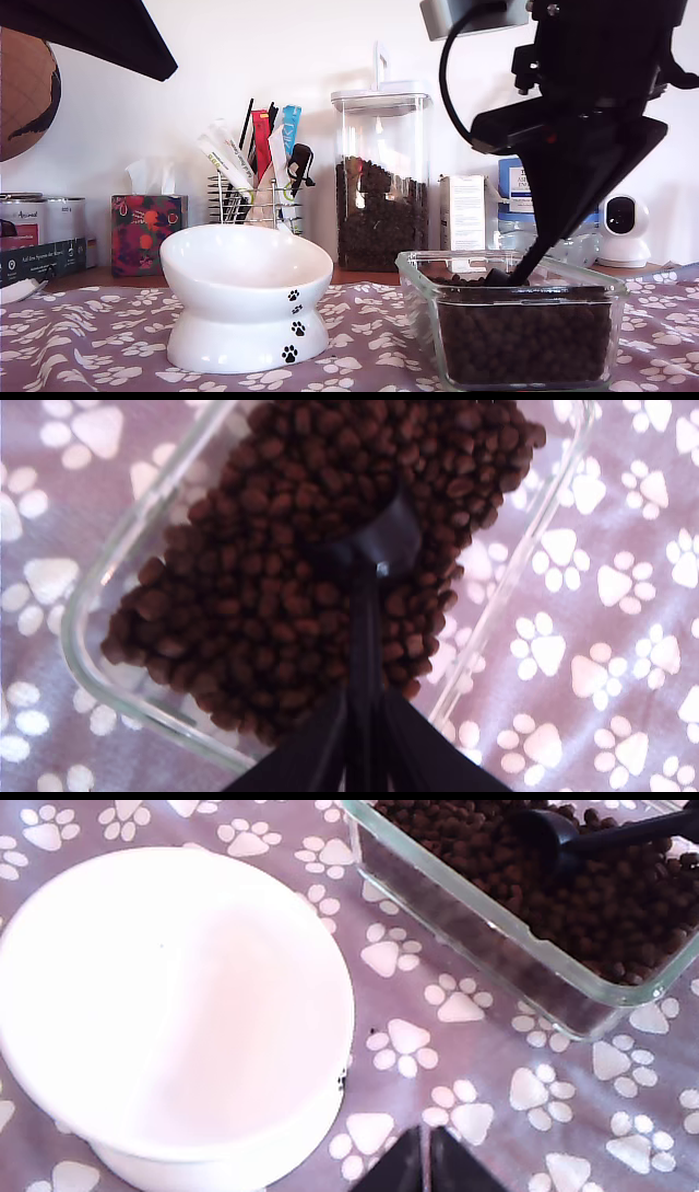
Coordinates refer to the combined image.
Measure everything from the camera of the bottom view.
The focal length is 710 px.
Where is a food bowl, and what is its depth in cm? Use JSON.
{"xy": [169, 1003], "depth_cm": 30.1}
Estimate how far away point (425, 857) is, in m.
0.325
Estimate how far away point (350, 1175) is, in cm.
30.9
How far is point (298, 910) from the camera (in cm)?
30.5
